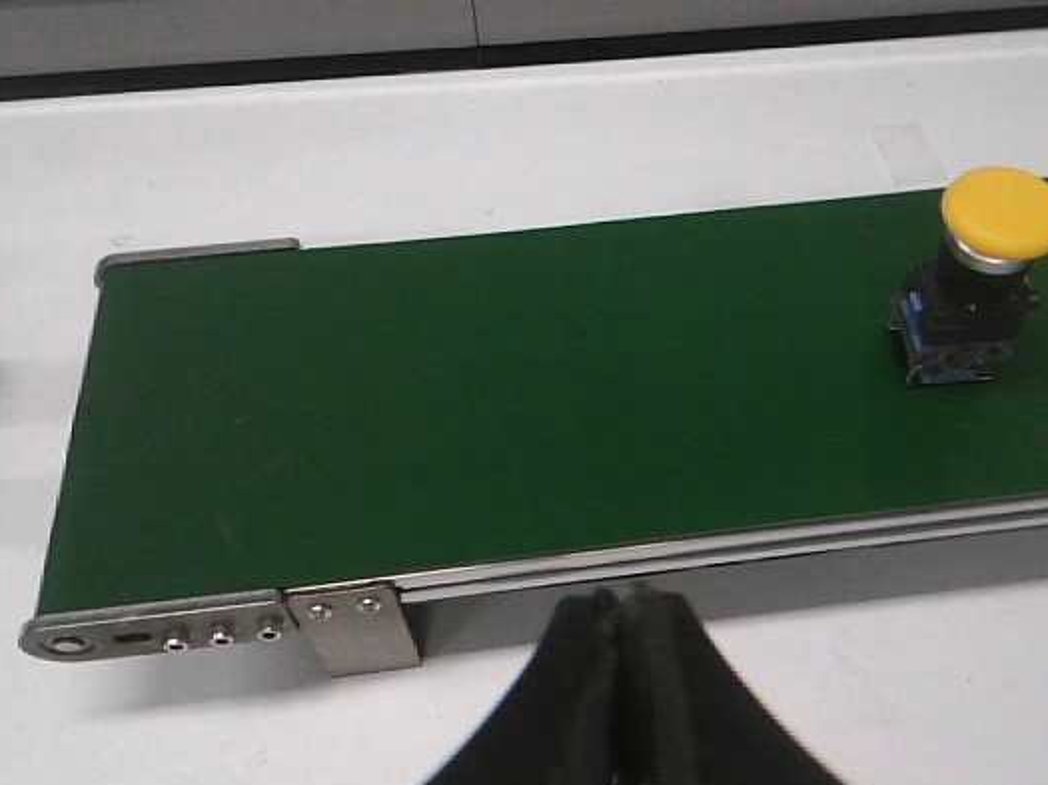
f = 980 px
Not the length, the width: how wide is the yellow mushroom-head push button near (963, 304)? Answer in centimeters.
Approximately 3.7 cm.
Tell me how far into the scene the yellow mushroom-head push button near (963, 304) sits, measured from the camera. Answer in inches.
Approximately 12.7 in.
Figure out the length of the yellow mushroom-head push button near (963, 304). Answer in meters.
I'd say 0.080 m.
